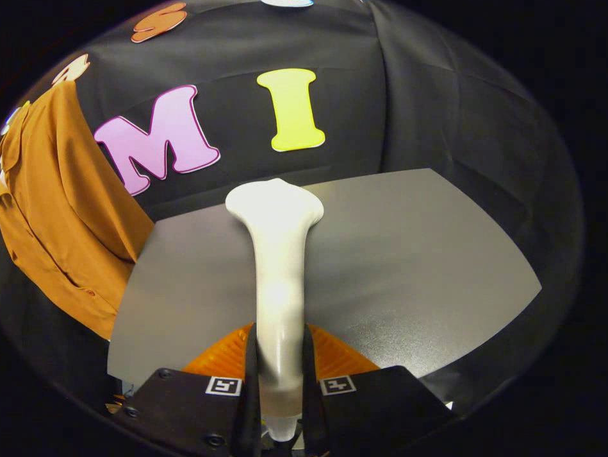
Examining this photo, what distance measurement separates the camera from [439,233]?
227 millimetres

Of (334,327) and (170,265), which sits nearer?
(334,327)

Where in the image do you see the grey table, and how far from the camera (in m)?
(413, 266), 0.198 m

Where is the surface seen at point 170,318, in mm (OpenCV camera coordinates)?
(-140, 111, 171)

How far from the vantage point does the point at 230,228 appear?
279 mm

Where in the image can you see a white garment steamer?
(278,266)

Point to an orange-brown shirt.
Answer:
[61, 214]

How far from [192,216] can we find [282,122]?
0.406 metres

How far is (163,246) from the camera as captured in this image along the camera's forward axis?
26.8 centimetres

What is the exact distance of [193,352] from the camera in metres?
0.141

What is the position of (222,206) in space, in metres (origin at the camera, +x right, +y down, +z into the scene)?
(-0.133, -0.042, 0.326)

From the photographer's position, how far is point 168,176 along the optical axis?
0.520 m

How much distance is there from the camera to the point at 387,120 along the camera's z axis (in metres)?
0.592

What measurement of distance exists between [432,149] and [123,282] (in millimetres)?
836

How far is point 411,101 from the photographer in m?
0.475

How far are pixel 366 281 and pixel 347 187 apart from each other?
0.190 m

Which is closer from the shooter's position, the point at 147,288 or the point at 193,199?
the point at 147,288

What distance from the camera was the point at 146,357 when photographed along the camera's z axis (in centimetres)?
12.8

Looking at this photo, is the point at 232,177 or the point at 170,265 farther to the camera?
the point at 232,177

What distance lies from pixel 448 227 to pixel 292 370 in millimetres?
259
